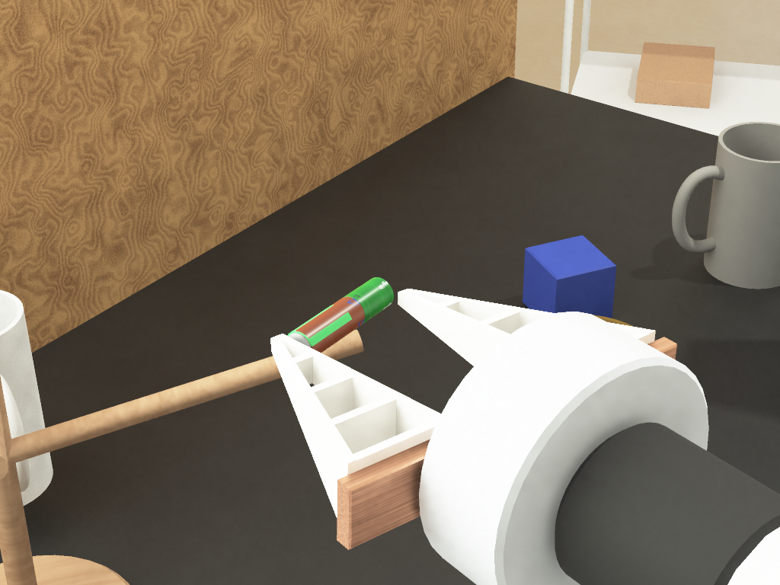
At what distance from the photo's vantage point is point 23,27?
95.5 centimetres

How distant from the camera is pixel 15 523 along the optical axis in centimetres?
75.7

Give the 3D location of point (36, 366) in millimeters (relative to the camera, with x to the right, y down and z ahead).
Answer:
(-249, 52, 1041)

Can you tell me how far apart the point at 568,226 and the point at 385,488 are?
849 millimetres

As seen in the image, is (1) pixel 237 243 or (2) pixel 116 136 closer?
(2) pixel 116 136

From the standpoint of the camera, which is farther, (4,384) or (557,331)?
(4,384)

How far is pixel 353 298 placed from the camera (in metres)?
0.47

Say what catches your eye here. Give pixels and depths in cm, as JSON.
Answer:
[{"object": "mug", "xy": [739, 207], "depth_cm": 109.4}]

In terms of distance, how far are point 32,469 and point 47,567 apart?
0.191 ft

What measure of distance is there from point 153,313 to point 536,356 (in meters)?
0.76

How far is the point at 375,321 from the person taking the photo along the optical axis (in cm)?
108.8

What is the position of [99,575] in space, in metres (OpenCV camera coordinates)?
(-0.164, 0.160, 0.837)

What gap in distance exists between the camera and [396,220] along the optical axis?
1218 millimetres

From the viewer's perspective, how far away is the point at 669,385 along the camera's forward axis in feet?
1.25

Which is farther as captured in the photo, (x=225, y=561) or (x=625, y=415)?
(x=225, y=561)

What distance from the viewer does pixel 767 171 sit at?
3.512ft

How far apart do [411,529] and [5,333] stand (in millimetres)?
265

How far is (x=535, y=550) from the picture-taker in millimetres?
372
